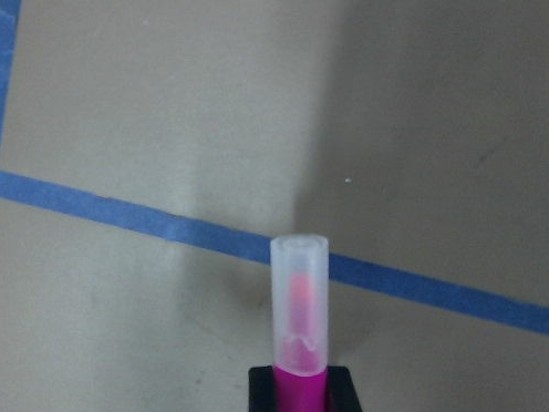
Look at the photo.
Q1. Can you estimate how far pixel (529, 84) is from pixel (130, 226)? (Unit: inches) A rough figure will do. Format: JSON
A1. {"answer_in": 6}

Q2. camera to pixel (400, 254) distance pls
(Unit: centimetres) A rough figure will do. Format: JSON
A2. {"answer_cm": 18}

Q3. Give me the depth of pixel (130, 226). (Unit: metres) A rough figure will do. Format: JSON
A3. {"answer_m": 0.18}

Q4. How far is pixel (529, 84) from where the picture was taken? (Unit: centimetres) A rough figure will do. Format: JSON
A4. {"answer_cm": 17}

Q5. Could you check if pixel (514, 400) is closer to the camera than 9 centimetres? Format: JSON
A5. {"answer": false}

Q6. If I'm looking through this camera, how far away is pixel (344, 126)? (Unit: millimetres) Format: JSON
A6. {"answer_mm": 176}

